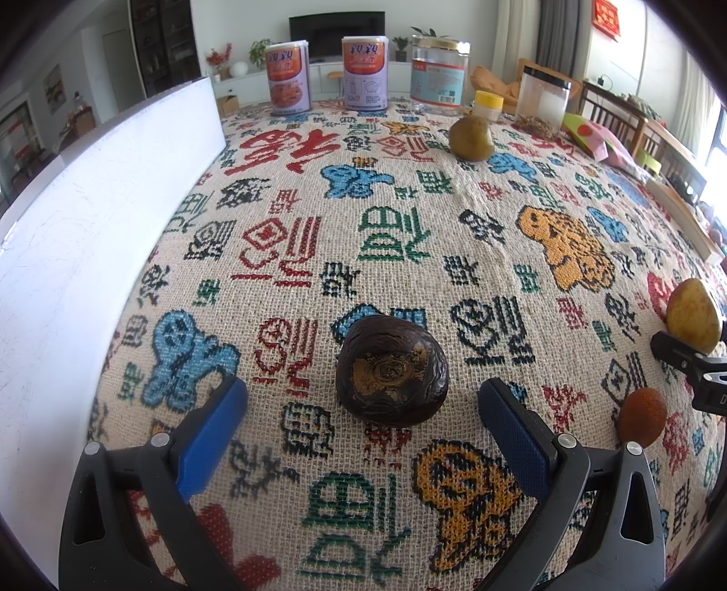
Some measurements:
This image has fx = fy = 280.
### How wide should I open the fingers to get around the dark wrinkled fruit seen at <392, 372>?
38 mm

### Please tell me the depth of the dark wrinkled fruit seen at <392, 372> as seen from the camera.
88 mm

